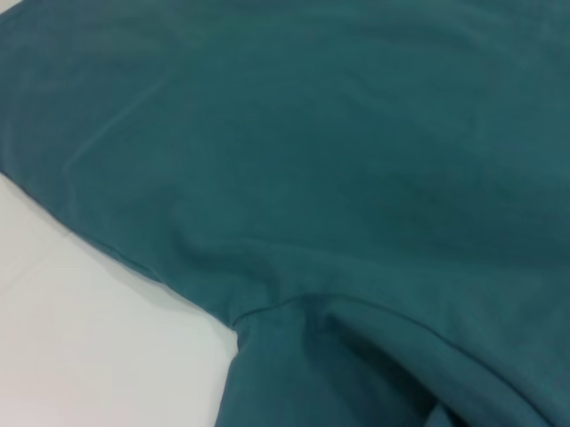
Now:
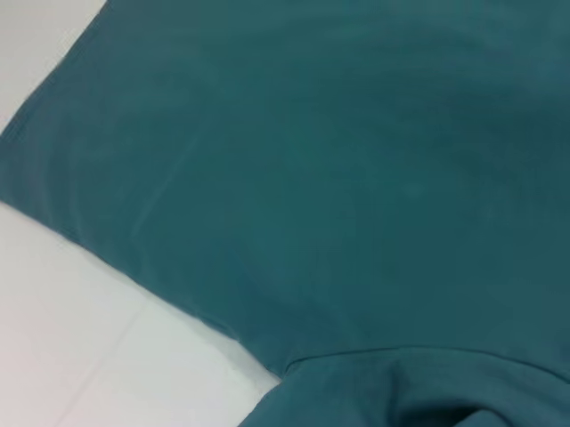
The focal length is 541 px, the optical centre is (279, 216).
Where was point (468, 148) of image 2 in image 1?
[435, 129]
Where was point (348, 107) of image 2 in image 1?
[320, 76]
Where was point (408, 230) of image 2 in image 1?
[359, 200]
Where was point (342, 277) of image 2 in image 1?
[281, 238]
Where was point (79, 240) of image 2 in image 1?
[4, 168]
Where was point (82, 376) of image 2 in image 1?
out of view
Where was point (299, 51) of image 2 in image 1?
[281, 19]
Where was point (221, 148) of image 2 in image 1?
[179, 97]
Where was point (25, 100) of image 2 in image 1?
out of view
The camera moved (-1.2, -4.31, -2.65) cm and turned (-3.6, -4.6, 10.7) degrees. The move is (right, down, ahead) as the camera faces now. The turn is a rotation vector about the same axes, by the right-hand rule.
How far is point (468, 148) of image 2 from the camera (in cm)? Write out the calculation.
In image 1: (435, 129)
Lens distortion: small
Without the rotation = (435, 129) rotated by (3.6, 4.6, -10.7) degrees = (462, 58)
Disparity in y = 58 − 148 = -90 px
Pixels from centre = 58 − 216 = -158 px
Depth = (focal length × move down − pixels from centre × move ahead) / disparity = (541 × (-4.31) − (-158) × (-2.65)) / (-90) = (-2331.71 − 418.7) / (-90) = -2750.41 / (-90) = 30.6 cm
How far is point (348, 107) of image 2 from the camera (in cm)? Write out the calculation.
In image 1: (320, 76)
Lens distortion: small
Without the rotation = (320, 76) rotated by (3.6, 4.6, -10.7) degrees = (334, 29)
Disparity in y = 29 − 107 = -78 px
Pixels from centre = 29 − 216 = -187 px
Depth = (focal length × move down − pixels from centre × move ahead) / disparity = (541 × (-4.31) − (-187) × (-2.65)) / (-78) = (-2331.71 − 495.55) / (-78) = -2827.26 / (-78) = 36.2 cm
